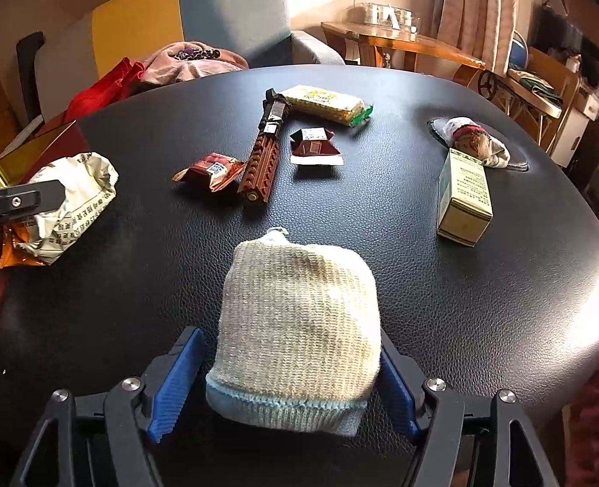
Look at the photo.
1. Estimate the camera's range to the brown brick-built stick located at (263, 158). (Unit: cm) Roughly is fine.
approx. 19cm
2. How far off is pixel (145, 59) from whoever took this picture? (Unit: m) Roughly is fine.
approx. 0.66m
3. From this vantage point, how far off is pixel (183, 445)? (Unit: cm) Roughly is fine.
approx. 9cm
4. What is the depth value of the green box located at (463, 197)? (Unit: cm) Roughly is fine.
approx. 14cm
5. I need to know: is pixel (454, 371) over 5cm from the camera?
yes
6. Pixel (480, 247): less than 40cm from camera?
yes
